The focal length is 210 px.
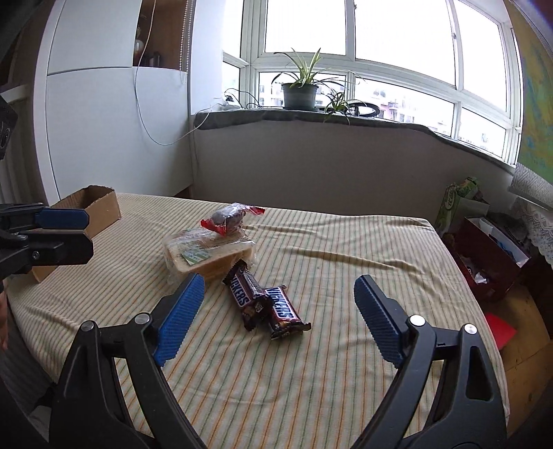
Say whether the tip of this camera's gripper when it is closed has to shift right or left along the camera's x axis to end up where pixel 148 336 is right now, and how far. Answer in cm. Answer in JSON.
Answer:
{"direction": "left", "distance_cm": 5.0}

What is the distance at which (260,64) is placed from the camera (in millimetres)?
1247

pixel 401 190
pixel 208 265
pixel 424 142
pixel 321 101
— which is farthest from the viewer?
pixel 321 101

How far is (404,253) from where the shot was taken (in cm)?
29.1

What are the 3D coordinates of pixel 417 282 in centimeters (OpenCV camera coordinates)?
(19.2, 8.9, 23.8)

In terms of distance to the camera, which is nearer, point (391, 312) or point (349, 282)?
point (391, 312)

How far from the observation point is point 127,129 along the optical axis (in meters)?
0.502

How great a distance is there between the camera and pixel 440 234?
69.8cm

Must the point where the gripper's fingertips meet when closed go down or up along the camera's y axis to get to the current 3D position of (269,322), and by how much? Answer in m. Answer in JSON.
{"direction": "down", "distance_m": 0.060}

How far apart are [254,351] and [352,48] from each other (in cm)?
167.4

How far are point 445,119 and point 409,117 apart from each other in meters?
0.335

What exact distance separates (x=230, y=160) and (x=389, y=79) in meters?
1.251

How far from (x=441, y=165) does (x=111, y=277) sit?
1016 millimetres

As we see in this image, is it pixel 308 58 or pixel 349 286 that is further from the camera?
pixel 308 58

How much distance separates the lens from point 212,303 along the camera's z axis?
0.711 ft

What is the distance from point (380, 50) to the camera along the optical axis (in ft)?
3.397

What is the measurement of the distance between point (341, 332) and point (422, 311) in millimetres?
108

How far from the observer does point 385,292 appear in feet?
0.758

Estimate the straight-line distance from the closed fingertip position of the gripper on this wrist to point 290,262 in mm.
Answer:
159

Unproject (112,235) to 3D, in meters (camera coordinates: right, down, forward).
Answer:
(-0.315, 0.033, 0.317)

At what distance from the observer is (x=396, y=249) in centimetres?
30.2

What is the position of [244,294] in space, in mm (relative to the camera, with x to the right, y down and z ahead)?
(-34, 76, 203)

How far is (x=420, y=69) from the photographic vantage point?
3.323ft

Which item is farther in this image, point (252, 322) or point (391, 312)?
point (252, 322)

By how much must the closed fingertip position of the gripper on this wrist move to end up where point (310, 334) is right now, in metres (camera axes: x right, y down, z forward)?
(0.031, 0.078, 0.055)

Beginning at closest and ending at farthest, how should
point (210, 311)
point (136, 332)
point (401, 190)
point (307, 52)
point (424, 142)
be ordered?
point (136, 332)
point (210, 311)
point (424, 142)
point (401, 190)
point (307, 52)

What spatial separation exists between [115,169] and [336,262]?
642mm
